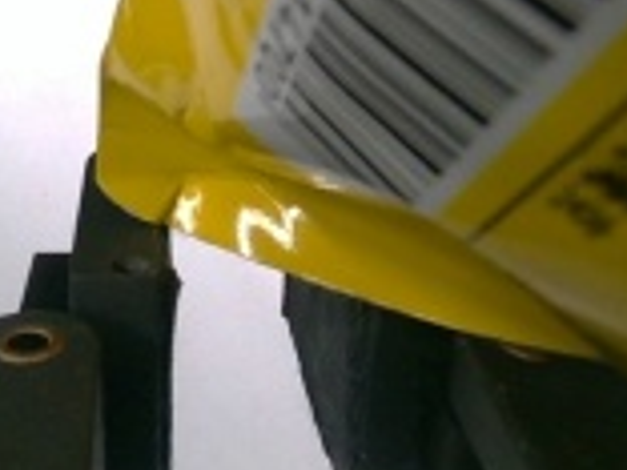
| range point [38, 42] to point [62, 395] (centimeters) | 27.6 |
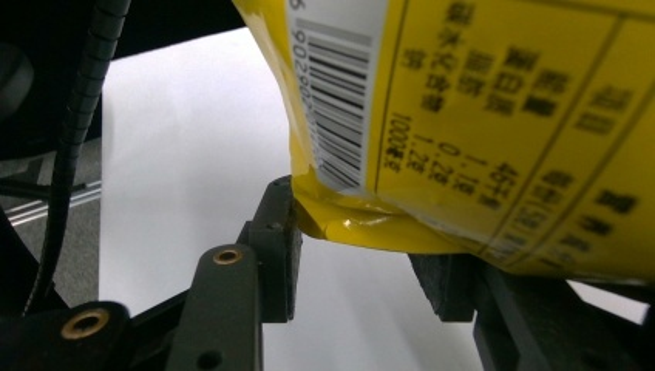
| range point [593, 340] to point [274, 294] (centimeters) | 6.0 |
